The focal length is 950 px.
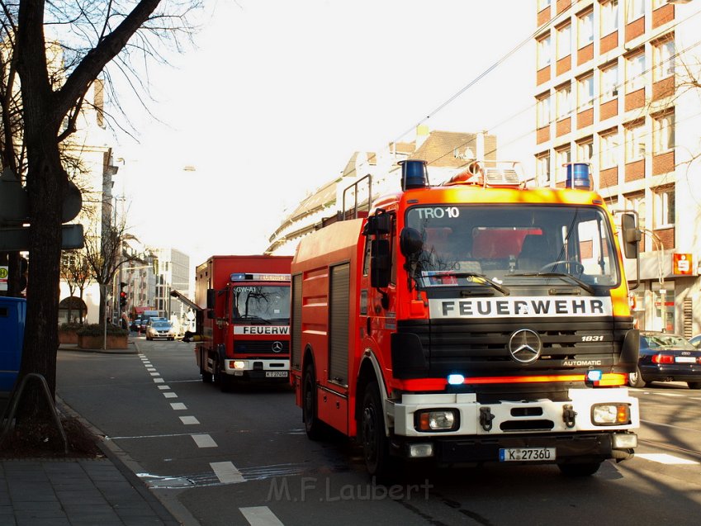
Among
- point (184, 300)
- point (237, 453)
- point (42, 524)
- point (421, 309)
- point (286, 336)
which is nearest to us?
point (42, 524)

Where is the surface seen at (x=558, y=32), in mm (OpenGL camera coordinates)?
(10825, 11985, -49245)

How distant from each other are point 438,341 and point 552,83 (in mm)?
43494

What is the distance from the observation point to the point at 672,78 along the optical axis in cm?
2601

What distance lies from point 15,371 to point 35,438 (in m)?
1.64

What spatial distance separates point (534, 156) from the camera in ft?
168

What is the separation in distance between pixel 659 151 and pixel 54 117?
33836mm

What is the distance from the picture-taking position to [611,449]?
803cm

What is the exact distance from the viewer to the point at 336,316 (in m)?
10.6

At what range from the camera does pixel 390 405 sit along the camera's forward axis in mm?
8055

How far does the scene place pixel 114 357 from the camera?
1521 inches

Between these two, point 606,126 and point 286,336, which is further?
point 606,126

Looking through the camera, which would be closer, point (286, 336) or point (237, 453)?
point (237, 453)

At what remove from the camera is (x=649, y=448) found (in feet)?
36.7

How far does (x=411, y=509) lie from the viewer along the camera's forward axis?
763cm

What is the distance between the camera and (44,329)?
1017 cm

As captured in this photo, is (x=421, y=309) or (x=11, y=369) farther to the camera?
(x=11, y=369)

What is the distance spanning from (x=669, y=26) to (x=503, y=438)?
35.2 m

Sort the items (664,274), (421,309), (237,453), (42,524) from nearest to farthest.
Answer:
(42,524), (421,309), (237,453), (664,274)

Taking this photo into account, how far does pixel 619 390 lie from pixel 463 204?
6.90ft

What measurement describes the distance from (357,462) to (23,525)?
461 cm

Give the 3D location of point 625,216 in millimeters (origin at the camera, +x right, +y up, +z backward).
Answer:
(2510, 422, -8640)

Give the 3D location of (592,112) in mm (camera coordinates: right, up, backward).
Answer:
(11548, 7173, -45182)
